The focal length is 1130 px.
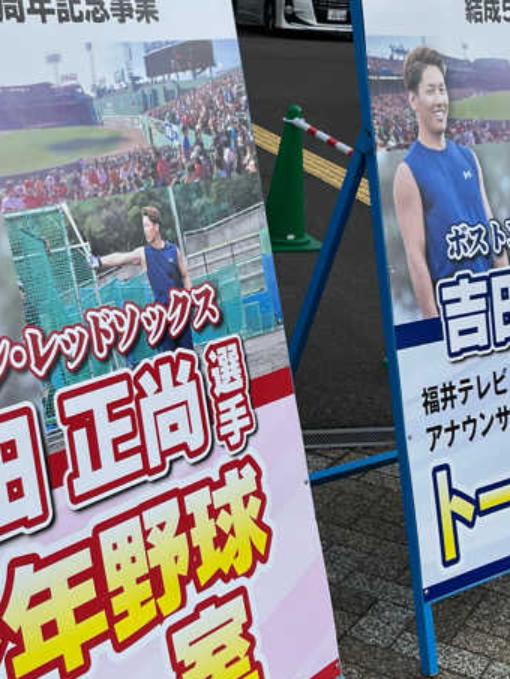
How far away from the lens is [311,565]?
282 cm

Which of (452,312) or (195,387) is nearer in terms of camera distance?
(195,387)

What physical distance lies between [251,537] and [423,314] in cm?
93

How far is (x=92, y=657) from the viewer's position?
89.5 inches

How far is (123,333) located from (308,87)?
1192 centimetres

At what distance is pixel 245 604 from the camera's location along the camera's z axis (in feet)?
8.64

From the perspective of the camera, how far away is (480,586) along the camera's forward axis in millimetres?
3945

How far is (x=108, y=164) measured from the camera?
7.70 feet

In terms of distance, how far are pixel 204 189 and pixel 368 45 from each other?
78 centimetres

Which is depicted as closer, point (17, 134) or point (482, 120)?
point (17, 134)

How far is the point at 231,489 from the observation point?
2.60 m

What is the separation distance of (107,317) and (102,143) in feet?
1.20

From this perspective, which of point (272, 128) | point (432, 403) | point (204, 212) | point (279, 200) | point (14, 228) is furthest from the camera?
point (272, 128)

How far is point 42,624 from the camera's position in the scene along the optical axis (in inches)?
85.4

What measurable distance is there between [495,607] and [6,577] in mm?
2194

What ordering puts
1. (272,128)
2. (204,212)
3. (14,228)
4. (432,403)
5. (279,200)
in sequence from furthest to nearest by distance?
(272,128)
(279,200)
(432,403)
(204,212)
(14,228)

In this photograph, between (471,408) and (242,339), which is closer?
(242,339)

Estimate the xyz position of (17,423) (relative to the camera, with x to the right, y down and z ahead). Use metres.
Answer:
(-0.45, 0.16, 2.12)

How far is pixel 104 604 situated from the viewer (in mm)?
2300

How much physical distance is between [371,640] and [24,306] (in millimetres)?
1904

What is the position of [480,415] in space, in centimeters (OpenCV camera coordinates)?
(67, 23, 344)

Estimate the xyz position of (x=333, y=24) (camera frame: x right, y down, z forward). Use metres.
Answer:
(1.25, -5.10, 18.55)

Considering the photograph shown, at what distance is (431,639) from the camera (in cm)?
337
